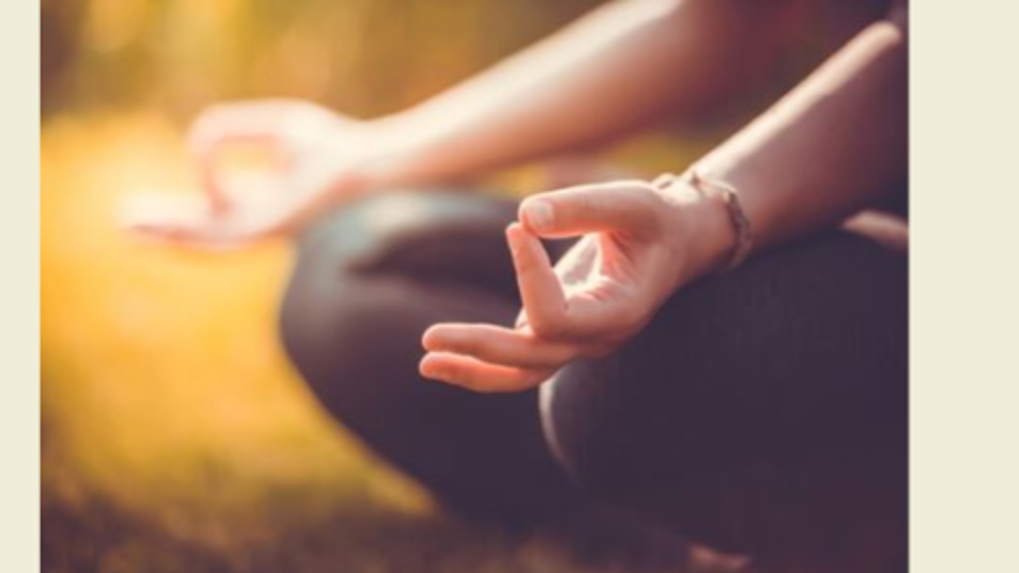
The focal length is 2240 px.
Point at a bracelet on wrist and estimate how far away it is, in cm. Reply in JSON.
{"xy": [731, 211], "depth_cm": 113.5}
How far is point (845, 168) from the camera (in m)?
1.187
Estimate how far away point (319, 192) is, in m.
1.442
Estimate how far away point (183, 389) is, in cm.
141.5
